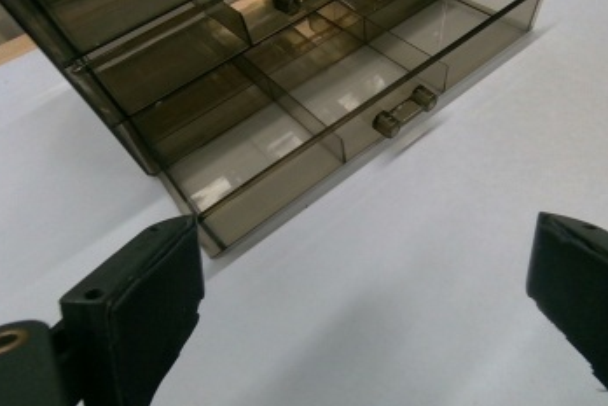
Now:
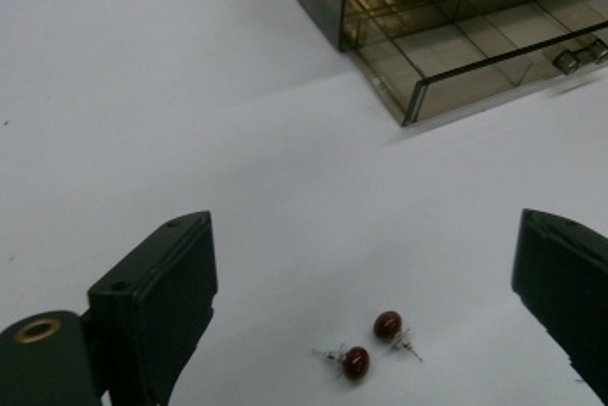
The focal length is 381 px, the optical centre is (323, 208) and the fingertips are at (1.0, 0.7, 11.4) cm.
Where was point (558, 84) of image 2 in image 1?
[394, 144]
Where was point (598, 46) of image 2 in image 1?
[421, 93]
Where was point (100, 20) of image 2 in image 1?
out of view
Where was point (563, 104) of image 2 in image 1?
[399, 169]
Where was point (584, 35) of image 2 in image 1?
[407, 83]
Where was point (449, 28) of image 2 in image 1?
[272, 108]
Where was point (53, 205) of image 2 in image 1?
out of view
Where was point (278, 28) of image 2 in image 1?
[93, 163]
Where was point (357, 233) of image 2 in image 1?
out of view
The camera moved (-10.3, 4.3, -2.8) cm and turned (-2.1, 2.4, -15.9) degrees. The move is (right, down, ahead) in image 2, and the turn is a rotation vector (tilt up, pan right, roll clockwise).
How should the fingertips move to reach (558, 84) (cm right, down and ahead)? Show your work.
In image 1: (394, 144)
Lens distortion: small
Without the rotation = (394, 144) rotated by (2.1, -2.4, 15.9) degrees = (395, 150)
Shift in x = 395 - 558 = -163 px
Pixels from centre = 395 - 323 = 72 px
Depth = (focal length * move right - pixels from centre * move ahead) / shift = (381 * (-10.3) - 72 * (-2.8)) / (-163) = (-3924.3 - (-201.6)) / (-163) = -3722.7 / (-163) = 22.8 cm
Right of the camera: about 14.2 cm
Down from the camera: about -7.5 cm
Offset = (right, down, depth) - fingertips = (14.2, -7.5, 22.8) - (1.0, 0.7, 11.4) = (13.2, -8.2, 11.4) cm
Is that point where the fingertips would close? no
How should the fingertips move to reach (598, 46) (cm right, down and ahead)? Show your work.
In image 1: (421, 93)
Lens distortion: small
Without the rotation = (421, 93) rotated by (2.1, -2.4, 15.9) degrees = (435, 108)
Shift in x = 435 - 598 = -163 px
Pixels from centre = 435 - 323 = 112 px
Depth = (focal length * move right - pixels from centre * move ahead) / shift = (381 * (-10.3) - 112 * (-2.8)) / (-163) = (-3924.3 - (-313.6)) / (-163) = -3610.7 / (-163) = 22.2 cm
Right of the camera: about 16.2 cm
Down from the camera: about -9.5 cm
Offset = (right, down, depth) - fingertips = (16.2, -9.5, 22.2) - (1.0, 0.7, 11.4) = (15.2, -10.2, 10.8) cm
Is that point where the fingertips would close? no
